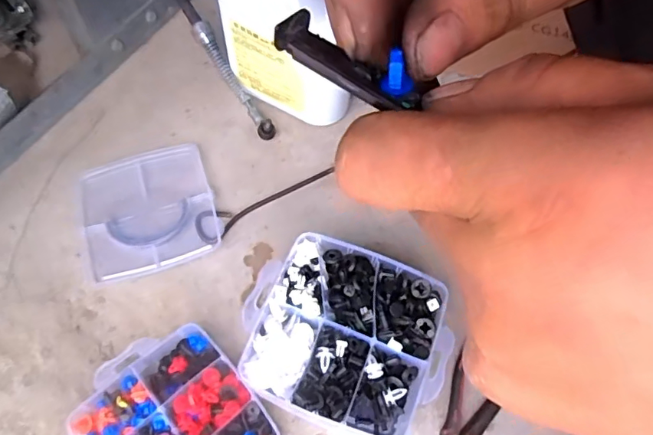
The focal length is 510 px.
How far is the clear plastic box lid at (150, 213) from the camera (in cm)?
60.9
